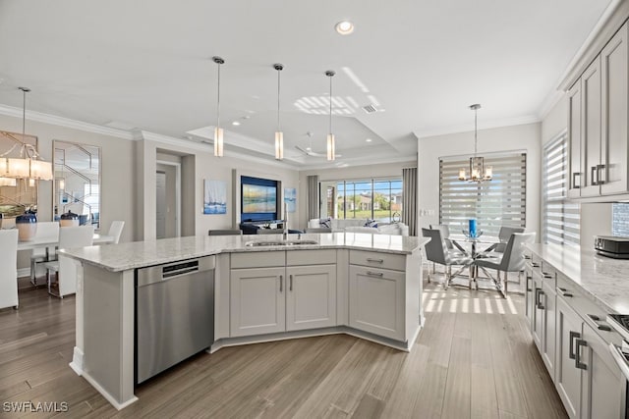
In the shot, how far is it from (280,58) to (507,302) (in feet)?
12.7

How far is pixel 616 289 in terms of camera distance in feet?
3.72

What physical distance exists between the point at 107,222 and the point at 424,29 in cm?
580

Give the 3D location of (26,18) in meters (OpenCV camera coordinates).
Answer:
(-2.29, -1.52, 2.27)

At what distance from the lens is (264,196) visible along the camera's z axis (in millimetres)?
8531

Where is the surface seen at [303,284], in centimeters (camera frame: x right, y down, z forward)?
(-10, 64, 244)

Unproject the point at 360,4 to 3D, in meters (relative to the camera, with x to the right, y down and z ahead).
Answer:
(0.33, -1.48, 2.07)

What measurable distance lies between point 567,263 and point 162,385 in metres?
2.59

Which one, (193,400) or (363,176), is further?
(363,176)

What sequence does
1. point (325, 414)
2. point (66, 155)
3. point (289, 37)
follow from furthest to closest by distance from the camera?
point (66, 155)
point (289, 37)
point (325, 414)

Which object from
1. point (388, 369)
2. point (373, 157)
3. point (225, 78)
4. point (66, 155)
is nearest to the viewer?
point (388, 369)

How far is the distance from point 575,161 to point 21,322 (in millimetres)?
5096

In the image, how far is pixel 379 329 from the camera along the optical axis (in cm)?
237

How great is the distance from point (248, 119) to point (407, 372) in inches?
180

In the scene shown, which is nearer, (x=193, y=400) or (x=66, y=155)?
(x=193, y=400)

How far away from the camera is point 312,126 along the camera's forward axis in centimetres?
561

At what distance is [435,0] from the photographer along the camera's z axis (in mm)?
2037

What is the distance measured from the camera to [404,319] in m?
2.26

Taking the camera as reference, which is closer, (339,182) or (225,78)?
(225,78)

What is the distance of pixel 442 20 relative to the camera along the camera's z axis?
7.37 feet

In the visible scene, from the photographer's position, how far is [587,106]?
194 centimetres

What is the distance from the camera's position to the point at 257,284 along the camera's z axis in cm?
235

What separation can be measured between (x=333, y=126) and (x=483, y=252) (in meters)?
3.48
